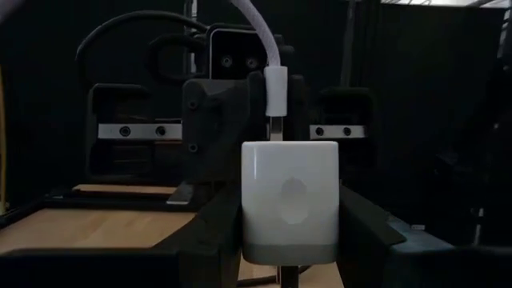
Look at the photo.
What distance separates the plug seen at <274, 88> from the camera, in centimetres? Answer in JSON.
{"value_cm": 9.9}
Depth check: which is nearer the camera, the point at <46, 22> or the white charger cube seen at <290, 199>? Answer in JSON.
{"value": "white charger cube seen at <290, 199>"}
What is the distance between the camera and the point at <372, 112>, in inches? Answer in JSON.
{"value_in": 7.0}
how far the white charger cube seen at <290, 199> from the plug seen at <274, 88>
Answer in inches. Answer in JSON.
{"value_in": 1.7}
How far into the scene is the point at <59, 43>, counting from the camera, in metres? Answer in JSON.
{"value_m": 1.015}
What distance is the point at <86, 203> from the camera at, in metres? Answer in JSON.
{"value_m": 0.635}
